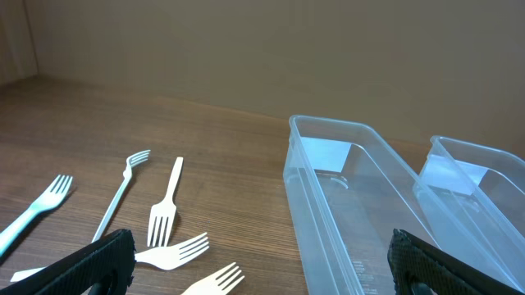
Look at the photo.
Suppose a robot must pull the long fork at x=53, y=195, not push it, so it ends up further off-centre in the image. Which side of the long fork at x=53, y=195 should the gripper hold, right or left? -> left
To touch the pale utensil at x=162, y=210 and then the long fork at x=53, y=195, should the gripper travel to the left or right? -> left
